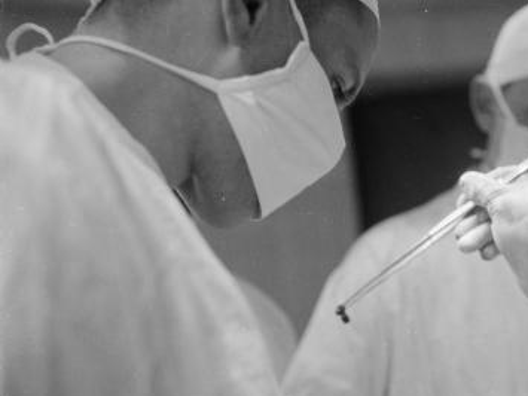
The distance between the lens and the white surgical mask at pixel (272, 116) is 147 cm.
